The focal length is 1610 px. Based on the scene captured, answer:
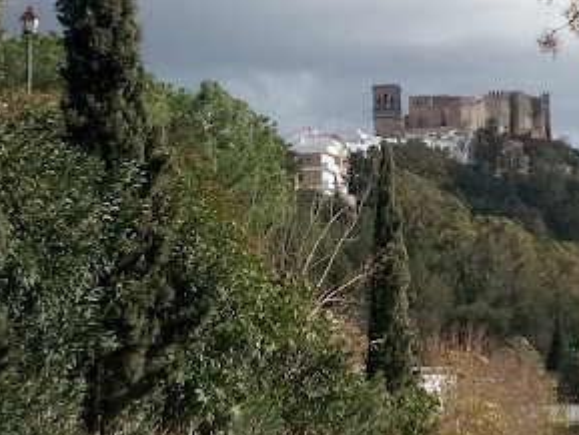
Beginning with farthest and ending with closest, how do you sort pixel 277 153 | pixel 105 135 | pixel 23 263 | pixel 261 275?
pixel 277 153, pixel 261 275, pixel 105 135, pixel 23 263

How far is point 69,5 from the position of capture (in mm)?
23157

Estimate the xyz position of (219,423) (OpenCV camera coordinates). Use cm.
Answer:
(-116, 342, 2667)

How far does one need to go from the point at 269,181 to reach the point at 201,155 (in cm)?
2521

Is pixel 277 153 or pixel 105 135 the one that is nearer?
pixel 105 135

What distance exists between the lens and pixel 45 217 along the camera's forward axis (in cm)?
1935

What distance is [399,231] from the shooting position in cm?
4462

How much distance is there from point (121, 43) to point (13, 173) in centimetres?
423

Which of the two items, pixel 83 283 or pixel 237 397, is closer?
pixel 83 283

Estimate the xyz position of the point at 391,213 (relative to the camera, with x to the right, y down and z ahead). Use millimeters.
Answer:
(2819, -110, 44422)

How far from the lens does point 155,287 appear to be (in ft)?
73.9

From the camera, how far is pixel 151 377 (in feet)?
74.0

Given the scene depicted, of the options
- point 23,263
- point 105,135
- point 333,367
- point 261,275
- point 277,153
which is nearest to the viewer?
point 23,263

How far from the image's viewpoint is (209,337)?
988 inches

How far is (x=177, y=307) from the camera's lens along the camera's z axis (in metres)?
23.3

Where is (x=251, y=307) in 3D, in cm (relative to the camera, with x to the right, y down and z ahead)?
(-63, 149, 2657)

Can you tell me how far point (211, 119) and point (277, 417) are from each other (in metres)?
35.0

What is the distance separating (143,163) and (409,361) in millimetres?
22568

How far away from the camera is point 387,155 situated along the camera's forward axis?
44.6 m

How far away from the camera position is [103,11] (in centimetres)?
2297

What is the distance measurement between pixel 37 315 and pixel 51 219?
3.85 feet

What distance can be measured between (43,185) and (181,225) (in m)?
4.37
